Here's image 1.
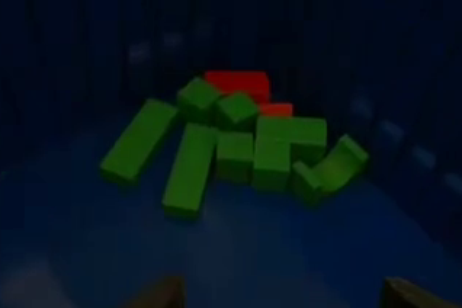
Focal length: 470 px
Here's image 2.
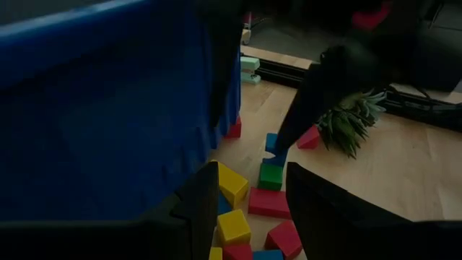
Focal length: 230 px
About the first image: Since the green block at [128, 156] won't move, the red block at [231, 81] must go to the left in the image to meet it.
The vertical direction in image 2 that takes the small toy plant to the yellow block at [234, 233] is down.
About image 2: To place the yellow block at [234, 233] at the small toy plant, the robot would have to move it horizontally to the right in the image.
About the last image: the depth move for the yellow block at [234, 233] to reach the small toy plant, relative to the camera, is farther
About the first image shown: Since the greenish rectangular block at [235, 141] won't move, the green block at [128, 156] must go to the right in the image to meet it.
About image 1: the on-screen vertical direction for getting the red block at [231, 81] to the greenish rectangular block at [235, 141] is down
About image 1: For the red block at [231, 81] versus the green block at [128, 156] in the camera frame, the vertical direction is up.
